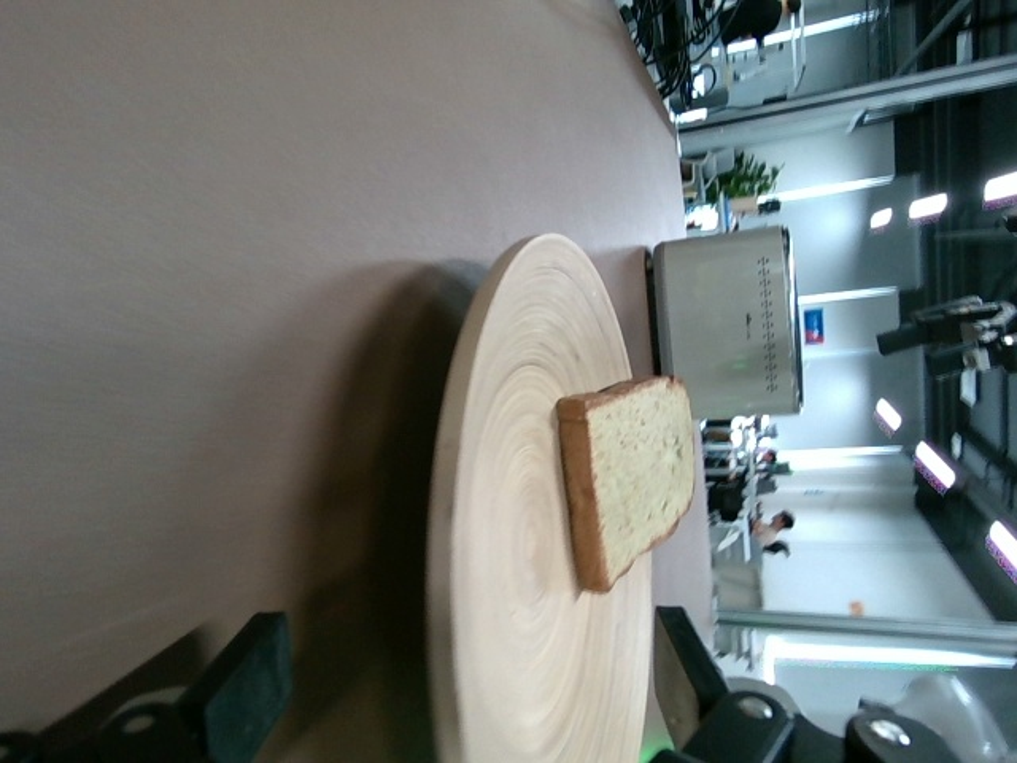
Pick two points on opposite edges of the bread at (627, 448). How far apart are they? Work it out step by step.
True span ≈ 10.9 cm
Opposite edges: (620, 384), (640, 553)
Span in the image = √((640 − 620)² + (553 − 384)²) = 170 px
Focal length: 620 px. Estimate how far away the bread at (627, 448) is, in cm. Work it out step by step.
Depth = focal length × true span ÷ span in the image = 620 × 10.9 ÷ 170 = 39.8 cm
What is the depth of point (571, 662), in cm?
33.7
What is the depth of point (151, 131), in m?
0.139
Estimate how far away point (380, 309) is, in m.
0.221
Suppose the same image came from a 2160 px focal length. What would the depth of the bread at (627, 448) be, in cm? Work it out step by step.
Depth = focal length × true span ÷ span in the image = 2160 × 10.9 ÷ 170 = 138.5 cm
